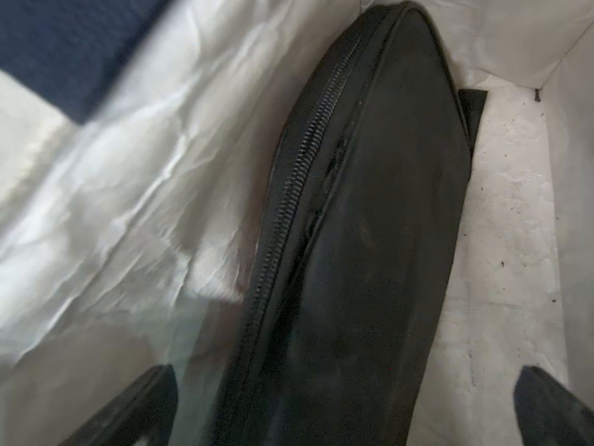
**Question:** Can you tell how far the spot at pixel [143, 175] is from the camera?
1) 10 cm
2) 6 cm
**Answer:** 1)

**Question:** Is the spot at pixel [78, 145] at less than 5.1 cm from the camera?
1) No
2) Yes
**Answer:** 1)

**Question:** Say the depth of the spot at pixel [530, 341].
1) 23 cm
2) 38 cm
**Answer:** 1)

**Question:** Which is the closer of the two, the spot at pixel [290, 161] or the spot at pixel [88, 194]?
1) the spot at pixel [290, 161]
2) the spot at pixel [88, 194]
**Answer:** 2)

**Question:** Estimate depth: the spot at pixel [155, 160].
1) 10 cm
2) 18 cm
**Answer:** 1)

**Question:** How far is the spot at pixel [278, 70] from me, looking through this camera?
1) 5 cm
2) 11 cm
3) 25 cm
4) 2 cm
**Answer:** 2)

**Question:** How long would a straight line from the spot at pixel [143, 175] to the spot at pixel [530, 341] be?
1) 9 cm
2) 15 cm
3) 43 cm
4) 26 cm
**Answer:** 4)

